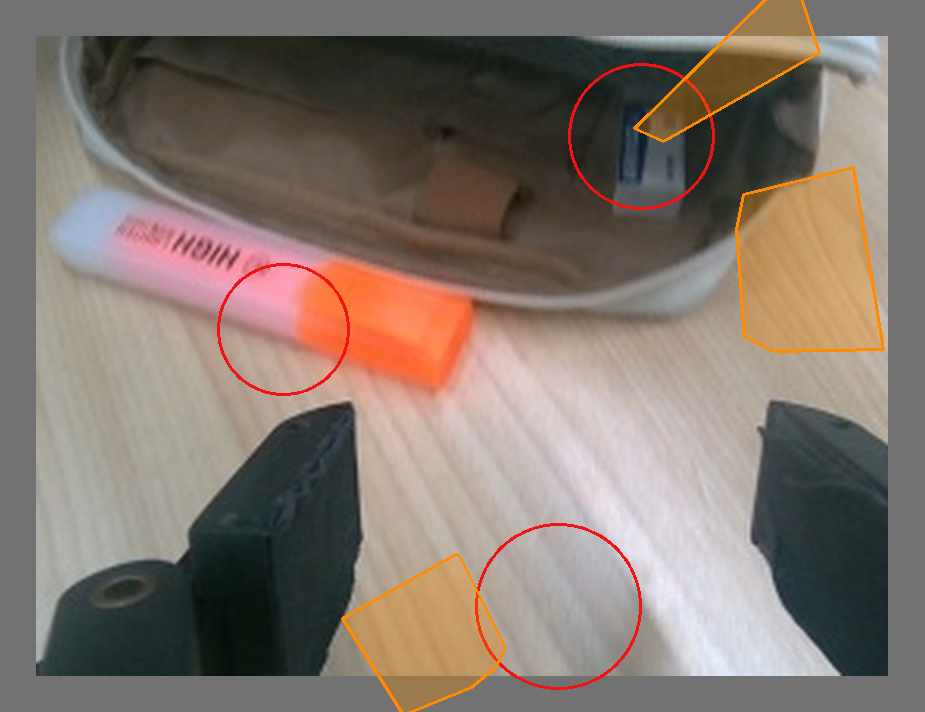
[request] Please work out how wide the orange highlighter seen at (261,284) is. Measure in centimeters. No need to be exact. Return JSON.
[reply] {"result_cm": 2}
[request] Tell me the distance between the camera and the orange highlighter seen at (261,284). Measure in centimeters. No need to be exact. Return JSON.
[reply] {"result_cm": 18}
